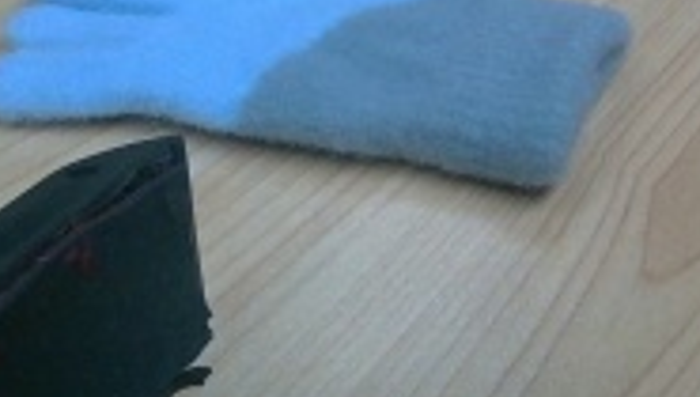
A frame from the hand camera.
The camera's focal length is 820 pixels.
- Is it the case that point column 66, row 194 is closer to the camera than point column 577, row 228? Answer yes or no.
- Yes.
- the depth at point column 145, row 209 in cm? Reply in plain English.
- It's roughly 8 cm from the lens.
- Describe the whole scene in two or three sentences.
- A fuzzy knit glove in bright blue and grey-blue lies on a light brown wood-grain surface. A dark, nearly black object with a ragged edge juts in from the lower left.
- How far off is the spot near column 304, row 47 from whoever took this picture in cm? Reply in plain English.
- The depth is 18 cm.
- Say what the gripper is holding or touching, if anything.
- The gripper doesn't appear to be holding or touching anything in view.
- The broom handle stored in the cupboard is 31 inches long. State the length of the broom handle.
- The broom handle is 31 inches long.
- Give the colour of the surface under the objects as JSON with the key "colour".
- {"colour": "light brown"}
